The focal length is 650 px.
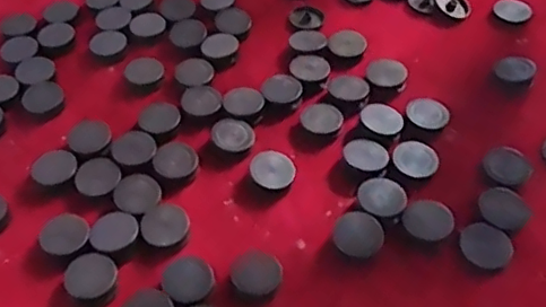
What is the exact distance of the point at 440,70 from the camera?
55.2 centimetres

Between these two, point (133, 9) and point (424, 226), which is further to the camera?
point (133, 9)

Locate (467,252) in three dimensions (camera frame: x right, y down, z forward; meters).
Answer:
(0.127, 0.064, 0.442)

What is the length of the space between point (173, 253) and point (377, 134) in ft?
0.579

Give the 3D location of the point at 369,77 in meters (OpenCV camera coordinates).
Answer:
(0.079, -0.064, 0.537)

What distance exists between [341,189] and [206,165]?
10.2 centimetres

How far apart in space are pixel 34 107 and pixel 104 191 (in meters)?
0.108

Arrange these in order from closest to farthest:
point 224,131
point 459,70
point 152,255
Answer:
point 152,255 → point 224,131 → point 459,70

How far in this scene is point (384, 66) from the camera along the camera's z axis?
0.540 metres

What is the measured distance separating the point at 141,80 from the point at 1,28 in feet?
0.534

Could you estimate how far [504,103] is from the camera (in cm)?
53.7

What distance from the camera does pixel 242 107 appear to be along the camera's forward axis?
0.509 metres

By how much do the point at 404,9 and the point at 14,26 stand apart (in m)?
0.369

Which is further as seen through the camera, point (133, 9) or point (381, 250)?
point (133, 9)

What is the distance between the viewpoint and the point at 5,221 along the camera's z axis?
0.455 metres

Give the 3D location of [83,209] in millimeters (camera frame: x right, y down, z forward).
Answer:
(-136, 39, 459)

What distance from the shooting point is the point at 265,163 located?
472 mm

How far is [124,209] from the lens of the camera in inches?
17.69

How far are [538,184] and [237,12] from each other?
287 millimetres

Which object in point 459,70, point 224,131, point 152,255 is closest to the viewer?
point 152,255

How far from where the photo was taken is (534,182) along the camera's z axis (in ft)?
1.605

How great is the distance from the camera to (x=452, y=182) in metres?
0.479

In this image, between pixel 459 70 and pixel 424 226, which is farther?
pixel 459 70
